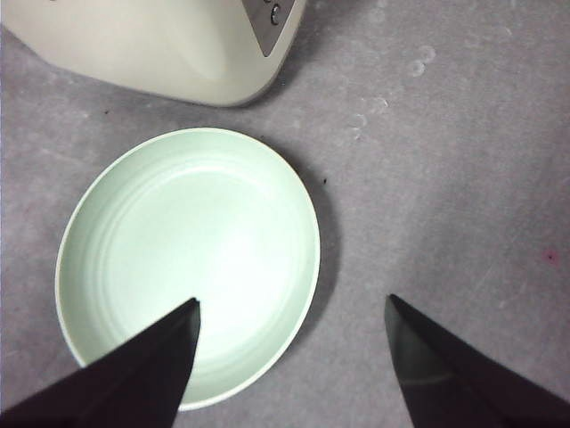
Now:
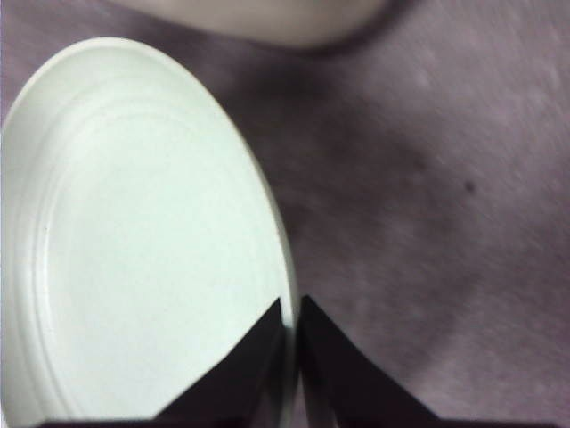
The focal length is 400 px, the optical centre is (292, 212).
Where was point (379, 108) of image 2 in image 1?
[272, 139]
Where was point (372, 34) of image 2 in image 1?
[265, 98]
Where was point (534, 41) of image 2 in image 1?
[353, 102]
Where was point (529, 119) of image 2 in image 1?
[353, 142]
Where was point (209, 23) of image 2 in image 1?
[162, 88]
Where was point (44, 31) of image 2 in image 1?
[14, 92]
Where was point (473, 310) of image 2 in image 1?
[331, 248]
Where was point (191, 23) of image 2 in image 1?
[147, 88]
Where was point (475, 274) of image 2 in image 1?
[331, 228]
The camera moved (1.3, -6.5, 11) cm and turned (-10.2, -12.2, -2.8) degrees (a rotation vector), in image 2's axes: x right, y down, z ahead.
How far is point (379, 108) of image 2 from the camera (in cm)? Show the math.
Match in image 1: (272, 139)
Lens distortion: small
Without the rotation = (272, 139) rotated by (10.2, 12.2, 2.8) degrees = (365, 62)
Shift in y = 62 - 108 = -46 px
Pixels from centre = 62 - 212 = -150 px
Depth = (focal length * move down - pixels from centre * move ahead) / shift = (400 * (-6.5) - (-150) * 11) / (-46) = (-2600 - (-1650)) / (-46) = -950 / (-46) = 20.7 cm
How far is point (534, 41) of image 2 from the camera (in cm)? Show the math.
Match in image 1: (353, 102)
Lens distortion: small
Without the rotation = (353, 102) rotated by (10.2, 12.2, 2.8) degrees = (461, 16)
Shift in x = 461 - 534 = -73 px
Pixels from centre = 461 - 292 = 169 px
Depth = (focal length * move right - pixels from centre * move ahead) / shift = (400 * 1.3 - 169 * 11) / (-73) = (520 - 1859) / (-73) = -1339 / (-73) = 18.3 cm
